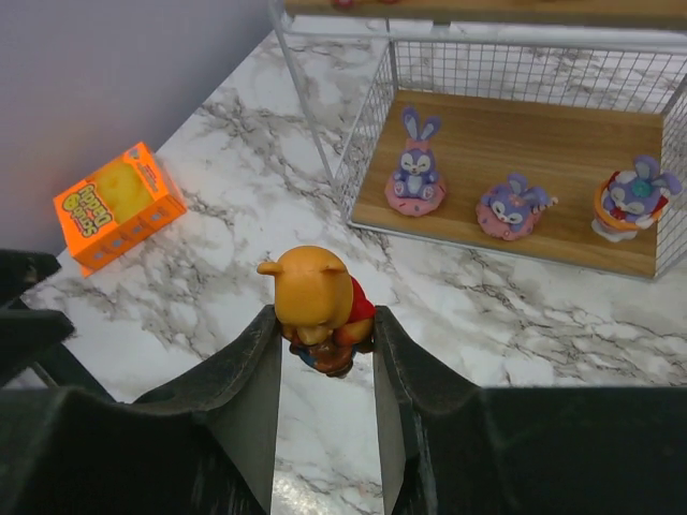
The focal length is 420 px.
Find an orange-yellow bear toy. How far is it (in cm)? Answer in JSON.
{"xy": [325, 313], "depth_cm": 11.4}
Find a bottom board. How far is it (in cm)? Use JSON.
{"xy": [566, 149], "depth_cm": 43.6}
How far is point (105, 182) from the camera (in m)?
0.514
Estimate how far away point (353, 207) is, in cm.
46.5
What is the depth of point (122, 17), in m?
0.493
